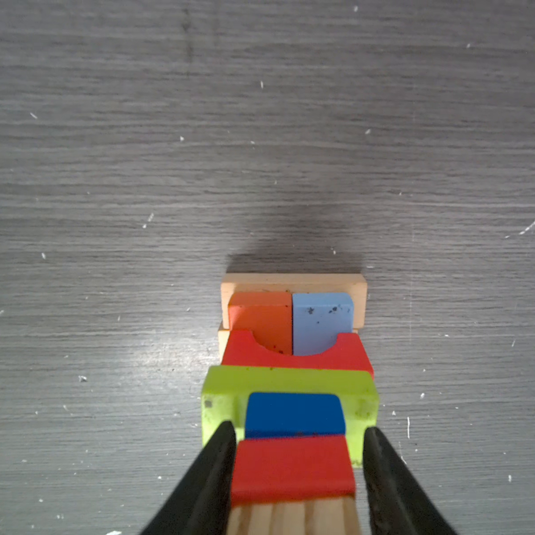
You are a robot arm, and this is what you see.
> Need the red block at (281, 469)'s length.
~3.1 cm
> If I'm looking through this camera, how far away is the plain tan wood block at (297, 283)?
~15.3 cm
